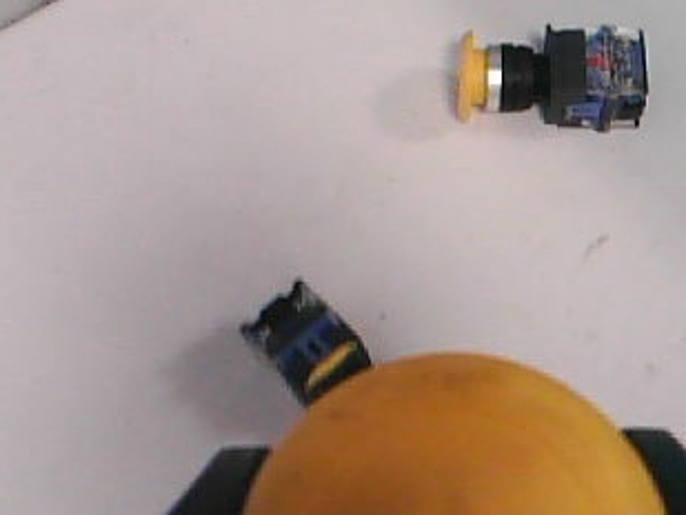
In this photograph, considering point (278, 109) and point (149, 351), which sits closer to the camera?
point (149, 351)

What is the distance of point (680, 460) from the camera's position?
9.2 cm

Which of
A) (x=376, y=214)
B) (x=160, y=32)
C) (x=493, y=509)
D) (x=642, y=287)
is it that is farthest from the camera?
(x=160, y=32)

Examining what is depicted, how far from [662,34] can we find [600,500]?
0.404 meters

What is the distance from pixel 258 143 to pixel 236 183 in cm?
2.0

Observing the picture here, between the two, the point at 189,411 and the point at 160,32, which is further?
the point at 160,32

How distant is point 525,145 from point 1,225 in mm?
214

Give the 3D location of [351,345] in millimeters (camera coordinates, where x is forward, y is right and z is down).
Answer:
(380, 3, 30)

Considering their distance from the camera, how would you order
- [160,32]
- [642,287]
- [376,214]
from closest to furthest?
1. [642,287]
2. [376,214]
3. [160,32]

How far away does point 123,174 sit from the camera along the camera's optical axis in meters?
0.464

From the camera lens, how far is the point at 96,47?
0.492 m

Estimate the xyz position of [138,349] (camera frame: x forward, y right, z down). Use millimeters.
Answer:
(431, -76, 34)

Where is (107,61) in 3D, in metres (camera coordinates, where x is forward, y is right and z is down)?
(0.488, -0.102, -0.086)

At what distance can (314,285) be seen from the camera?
0.431m

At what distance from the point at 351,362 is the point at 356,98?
0.134m

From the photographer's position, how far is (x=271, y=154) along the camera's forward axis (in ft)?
1.502

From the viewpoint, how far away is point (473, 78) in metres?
0.424

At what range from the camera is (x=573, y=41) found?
42.4cm

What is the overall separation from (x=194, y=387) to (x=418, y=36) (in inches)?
6.90

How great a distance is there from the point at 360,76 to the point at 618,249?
135 mm

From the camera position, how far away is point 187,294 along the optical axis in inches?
17.22

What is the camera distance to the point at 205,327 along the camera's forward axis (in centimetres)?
43.1
